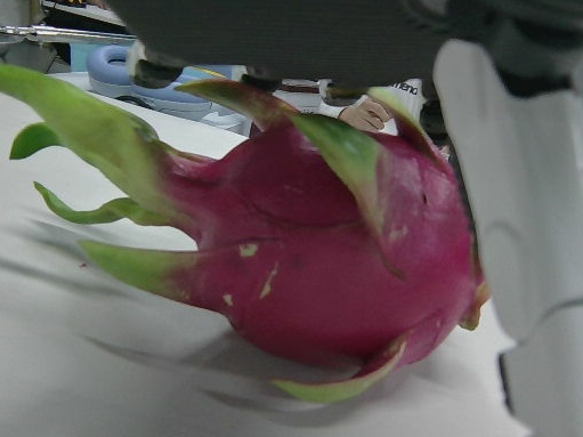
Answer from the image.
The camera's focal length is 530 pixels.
How far does the camera sit from the fruit at column 316, row 253, in cm? Answer in a sentence.
=> The distance from the camera to the fruit at column 316, row 253 is 17.0 cm.
What's the depth to the spot at column 358, row 314, in cm? Answer in a sentence.
=> The spot at column 358, row 314 lies at roughly 17.7 cm from the camera.
Which is farther out, the spot at column 558, row 70 or the spot at column 159, row 326? Answer in a sentence.
=> Of the spot at column 558, row 70 and the spot at column 159, row 326, the more remote from the camera is the spot at column 159, row 326.
Estimate the distance between the camera and the spot at column 281, row 331. [cm] Answer in a sentence.
=> From the look of it, the spot at column 281, row 331 is 18.2 cm from the camera.
Looking at this photo, would you say the spot at column 524, row 220 is nearer to the camera than the spot at column 428, row 176? True or false?
=> true
